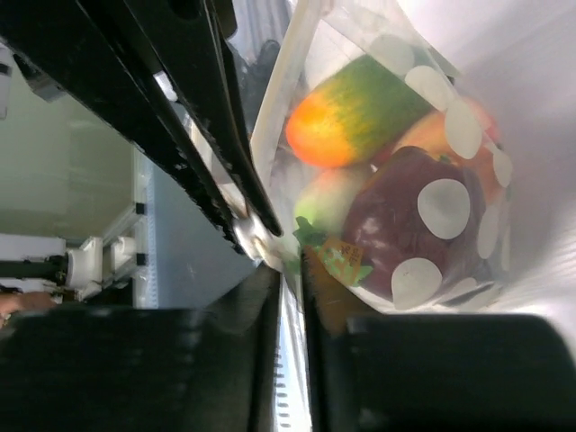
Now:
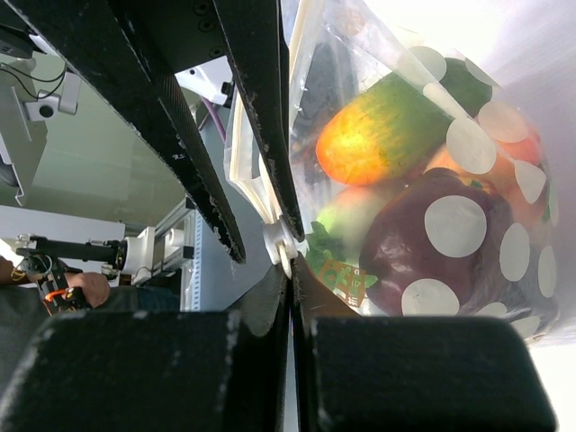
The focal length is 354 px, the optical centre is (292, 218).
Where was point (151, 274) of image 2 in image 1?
[101, 287]
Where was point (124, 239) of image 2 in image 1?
[67, 254]
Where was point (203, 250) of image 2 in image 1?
[158, 256]
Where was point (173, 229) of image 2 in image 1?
[123, 237]
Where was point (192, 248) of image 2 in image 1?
[145, 255]
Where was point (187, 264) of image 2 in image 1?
[141, 272]
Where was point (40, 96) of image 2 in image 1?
out of view
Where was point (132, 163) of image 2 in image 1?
[70, 173]
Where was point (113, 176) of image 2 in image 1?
[49, 188]
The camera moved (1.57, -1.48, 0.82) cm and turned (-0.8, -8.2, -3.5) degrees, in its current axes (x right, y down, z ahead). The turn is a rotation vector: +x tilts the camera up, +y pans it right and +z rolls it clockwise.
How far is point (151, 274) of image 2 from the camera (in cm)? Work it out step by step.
Match in image 1: (101, 287)
Lens distortion: small
Without the rotation = (101, 287) rotated by (0.8, 8.2, 3.5) degrees = (159, 268)
Shift in x = 159 - 151 = 8 px, too small to triangulate
Depth by eye ≈ 100.6 cm
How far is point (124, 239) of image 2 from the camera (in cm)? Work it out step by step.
Match in image 1: (67, 254)
Lens distortion: small
Without the rotation = (67, 254) rotated by (0.8, 8.2, 3.5) degrees = (131, 235)
Shift in x = 131 - 124 = 7 px, too small to triangulate
Depth by eye ≈ 102.4 cm
